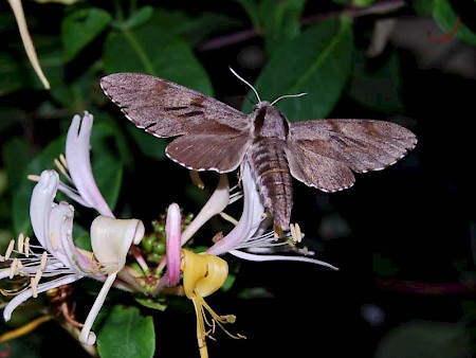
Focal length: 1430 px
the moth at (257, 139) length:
0.069 meters
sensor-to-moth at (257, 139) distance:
0.332 meters
